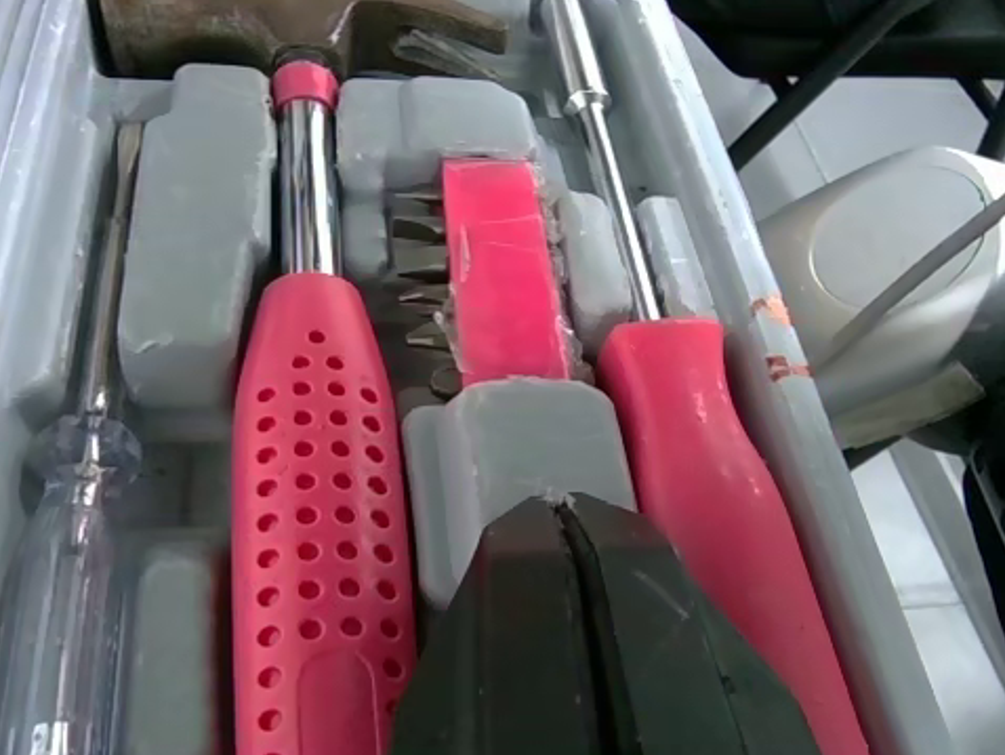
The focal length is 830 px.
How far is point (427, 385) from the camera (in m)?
0.117
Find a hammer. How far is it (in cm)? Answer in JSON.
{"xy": [303, 32], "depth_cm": 14.6}
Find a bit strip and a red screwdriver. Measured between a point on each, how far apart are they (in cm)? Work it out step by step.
Bit strip: at (493, 274), depth ≈ 12.0 cm
Red screwdriver: at (711, 463), depth ≈ 10.6 cm
Difference in the image plane ≈ 3.9 cm
Depth difference = 12.0 − 10.6 = 1.4 cm
Straight-line distance = √(difference in the image plane² + depth difference²) = √(3.9² + 1.4²) = 4.1 cm
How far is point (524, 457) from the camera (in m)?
0.104
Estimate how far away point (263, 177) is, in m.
0.127
